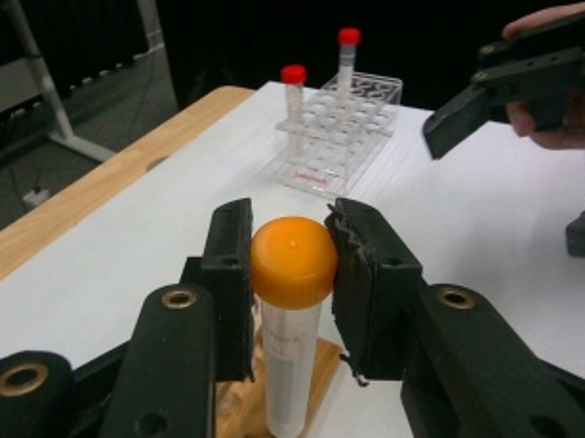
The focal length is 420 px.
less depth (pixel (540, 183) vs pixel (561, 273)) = Pixel (561, 273).
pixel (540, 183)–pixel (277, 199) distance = 27.6 cm.
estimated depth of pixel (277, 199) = 44.8 cm.
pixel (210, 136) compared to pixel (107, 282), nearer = Pixel (107, 282).
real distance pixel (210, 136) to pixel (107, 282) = 26.3 cm.
